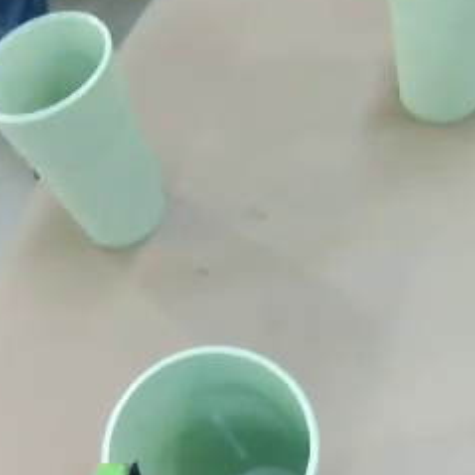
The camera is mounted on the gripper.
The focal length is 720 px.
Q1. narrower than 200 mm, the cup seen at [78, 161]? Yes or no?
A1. Yes

